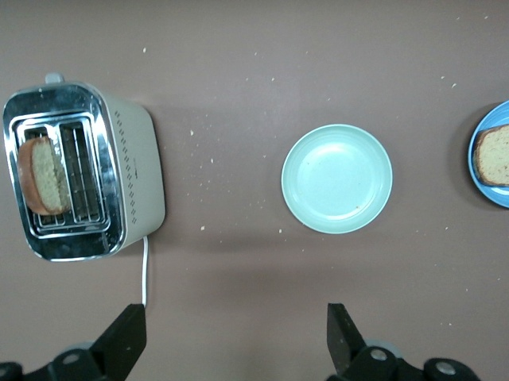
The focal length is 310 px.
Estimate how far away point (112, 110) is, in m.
0.43
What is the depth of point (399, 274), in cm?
59.0
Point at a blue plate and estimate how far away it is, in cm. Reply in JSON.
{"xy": [336, 178], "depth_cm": 57.2}
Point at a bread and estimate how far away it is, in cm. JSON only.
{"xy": [41, 174], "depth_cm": 39.3}
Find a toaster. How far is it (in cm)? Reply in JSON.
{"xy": [101, 134], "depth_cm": 41.3}
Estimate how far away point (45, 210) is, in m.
0.40
